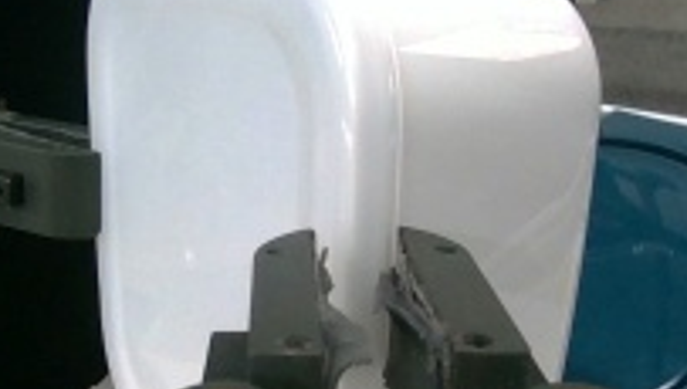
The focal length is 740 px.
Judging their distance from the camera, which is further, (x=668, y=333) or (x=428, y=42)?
(x=668, y=333)

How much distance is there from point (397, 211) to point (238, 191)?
0.161ft

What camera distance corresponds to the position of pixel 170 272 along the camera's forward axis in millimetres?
183

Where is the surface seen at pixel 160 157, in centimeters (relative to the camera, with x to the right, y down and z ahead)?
(-4.6, -0.9, 18.2)

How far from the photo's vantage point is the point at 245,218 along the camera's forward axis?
0.162m

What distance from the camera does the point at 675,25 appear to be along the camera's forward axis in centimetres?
188.8

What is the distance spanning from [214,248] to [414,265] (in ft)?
0.270

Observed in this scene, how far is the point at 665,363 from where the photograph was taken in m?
0.198

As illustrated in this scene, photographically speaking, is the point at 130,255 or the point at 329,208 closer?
the point at 329,208

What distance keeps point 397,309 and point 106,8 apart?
129 mm

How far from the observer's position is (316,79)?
12.1 centimetres

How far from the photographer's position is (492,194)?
0.502ft

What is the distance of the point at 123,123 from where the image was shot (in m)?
0.190

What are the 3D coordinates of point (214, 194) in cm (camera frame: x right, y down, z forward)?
(-3.0, 0.0, 16.9)

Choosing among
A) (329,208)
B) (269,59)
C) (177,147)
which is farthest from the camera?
(177,147)

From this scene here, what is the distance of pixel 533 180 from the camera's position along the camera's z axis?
164 mm

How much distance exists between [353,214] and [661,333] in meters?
0.130

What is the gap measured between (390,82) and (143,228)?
0.324 ft

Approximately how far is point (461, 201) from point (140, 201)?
0.088 meters

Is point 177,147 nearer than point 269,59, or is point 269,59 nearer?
point 269,59

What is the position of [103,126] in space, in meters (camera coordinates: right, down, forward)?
(-0.065, -0.018, 0.196)

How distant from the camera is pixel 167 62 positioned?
174 mm

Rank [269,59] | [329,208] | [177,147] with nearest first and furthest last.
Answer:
[329,208] → [269,59] → [177,147]
